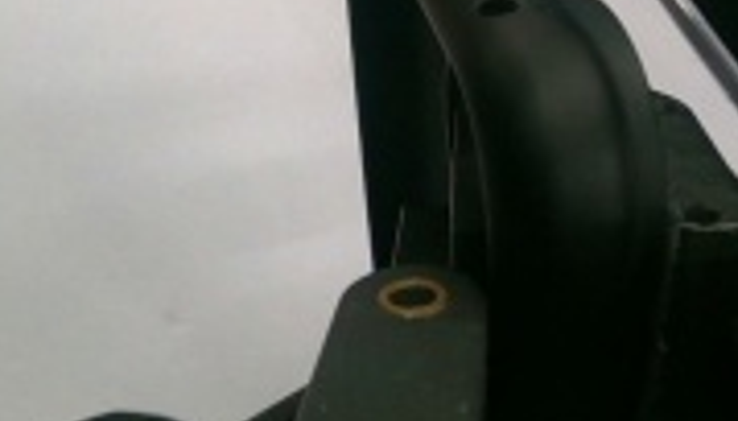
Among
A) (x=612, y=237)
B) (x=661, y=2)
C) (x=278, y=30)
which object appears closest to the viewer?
(x=612, y=237)

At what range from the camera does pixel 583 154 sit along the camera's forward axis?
0.08 meters

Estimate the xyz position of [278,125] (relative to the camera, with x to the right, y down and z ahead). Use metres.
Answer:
(-0.031, -0.030, 0.320)

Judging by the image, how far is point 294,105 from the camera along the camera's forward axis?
1.079 ft

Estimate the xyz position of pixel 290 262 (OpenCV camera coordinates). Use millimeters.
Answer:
(-24, 16, 294)

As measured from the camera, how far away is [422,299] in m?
0.08

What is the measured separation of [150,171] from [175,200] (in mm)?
12

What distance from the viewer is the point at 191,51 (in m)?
0.32

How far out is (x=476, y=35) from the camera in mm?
85

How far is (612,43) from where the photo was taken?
8.3cm

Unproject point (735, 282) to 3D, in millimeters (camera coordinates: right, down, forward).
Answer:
(33, 6, 77)

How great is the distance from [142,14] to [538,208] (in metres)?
0.26

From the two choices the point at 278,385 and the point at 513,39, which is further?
the point at 278,385

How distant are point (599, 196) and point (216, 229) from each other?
21.9 centimetres

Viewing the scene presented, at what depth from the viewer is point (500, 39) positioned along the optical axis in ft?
0.27

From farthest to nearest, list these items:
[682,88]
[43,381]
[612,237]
1. [682,88]
2. [43,381]
3. [612,237]

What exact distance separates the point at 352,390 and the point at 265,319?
0.22m

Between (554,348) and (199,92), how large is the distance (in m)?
0.24

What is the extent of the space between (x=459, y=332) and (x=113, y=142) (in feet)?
0.75

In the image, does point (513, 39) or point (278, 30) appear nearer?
point (513, 39)

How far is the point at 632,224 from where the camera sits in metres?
0.08

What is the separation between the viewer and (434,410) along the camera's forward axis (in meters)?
0.06

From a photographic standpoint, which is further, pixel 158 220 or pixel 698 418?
pixel 158 220
